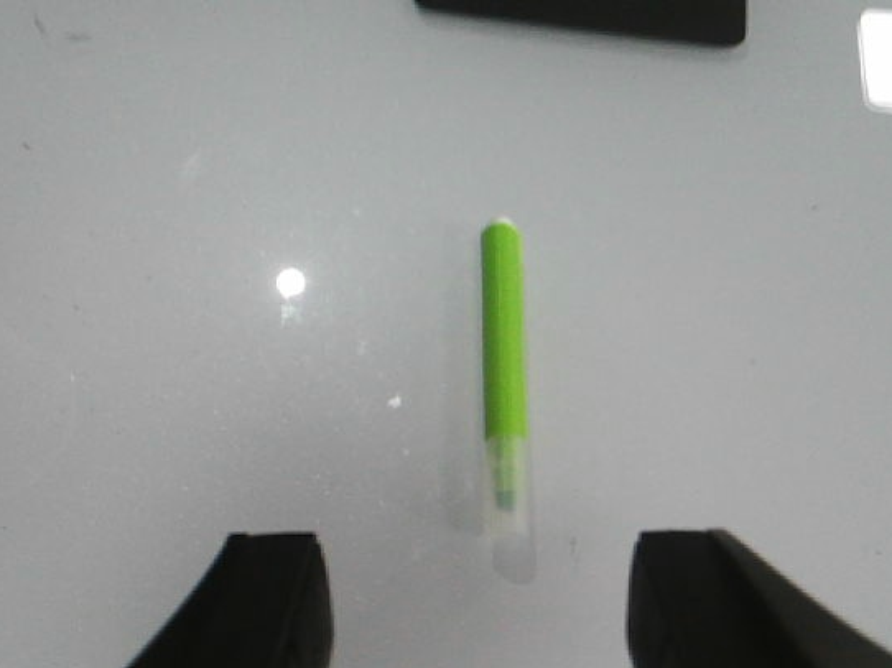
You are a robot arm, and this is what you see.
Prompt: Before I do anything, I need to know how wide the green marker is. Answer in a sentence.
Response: The green marker measures 1.6 cm across.

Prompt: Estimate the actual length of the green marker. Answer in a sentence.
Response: The overall length of the green marker works out to 12.8 cm.

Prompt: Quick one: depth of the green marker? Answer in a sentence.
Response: In camera coordinates, the green marker has a depth of 32.6 cm.

